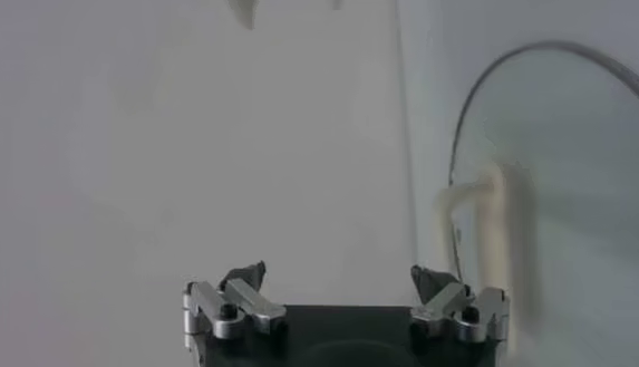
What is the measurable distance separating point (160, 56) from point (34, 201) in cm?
30.7

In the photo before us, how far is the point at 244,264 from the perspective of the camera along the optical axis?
60.2 centimetres

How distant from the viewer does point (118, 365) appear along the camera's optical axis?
0.635 meters

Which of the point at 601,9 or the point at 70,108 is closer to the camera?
the point at 601,9

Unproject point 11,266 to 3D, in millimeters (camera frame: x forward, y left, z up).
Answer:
(595, 497, -133)

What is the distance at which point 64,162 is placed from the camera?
57.3 centimetres

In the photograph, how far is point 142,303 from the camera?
616 millimetres

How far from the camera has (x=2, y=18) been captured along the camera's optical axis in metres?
0.540

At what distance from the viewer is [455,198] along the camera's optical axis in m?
0.251

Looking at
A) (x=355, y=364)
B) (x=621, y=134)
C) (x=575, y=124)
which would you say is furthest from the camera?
(x=575, y=124)

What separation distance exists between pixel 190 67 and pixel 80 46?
0.537ft

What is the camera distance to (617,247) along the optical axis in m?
0.182

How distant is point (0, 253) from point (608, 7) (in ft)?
2.639

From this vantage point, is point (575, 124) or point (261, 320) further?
point (575, 124)

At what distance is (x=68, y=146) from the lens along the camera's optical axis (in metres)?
0.569

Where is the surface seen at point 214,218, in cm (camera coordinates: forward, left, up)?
(59.0, 16.8, -5.5)

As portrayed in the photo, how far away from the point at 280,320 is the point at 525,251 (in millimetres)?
183

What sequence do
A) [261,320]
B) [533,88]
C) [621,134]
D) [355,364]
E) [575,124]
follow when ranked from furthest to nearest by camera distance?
[533,88] → [575,124] → [621,134] → [261,320] → [355,364]

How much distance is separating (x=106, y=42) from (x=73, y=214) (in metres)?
0.273

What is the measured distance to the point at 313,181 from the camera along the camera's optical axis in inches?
22.70

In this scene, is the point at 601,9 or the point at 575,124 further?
the point at 575,124

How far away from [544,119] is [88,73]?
0.601 meters

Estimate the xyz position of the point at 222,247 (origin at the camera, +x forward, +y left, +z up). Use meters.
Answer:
(0.598, 0.157, -0.103)
